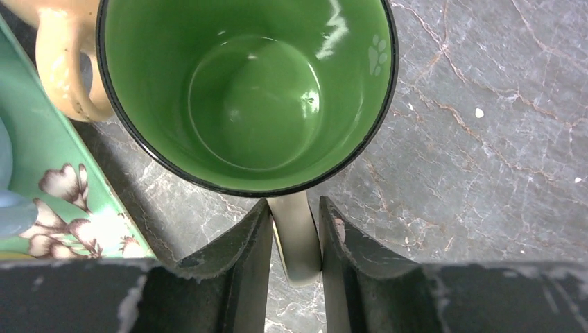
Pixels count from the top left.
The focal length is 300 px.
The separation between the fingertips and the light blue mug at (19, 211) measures 146 millimeters.
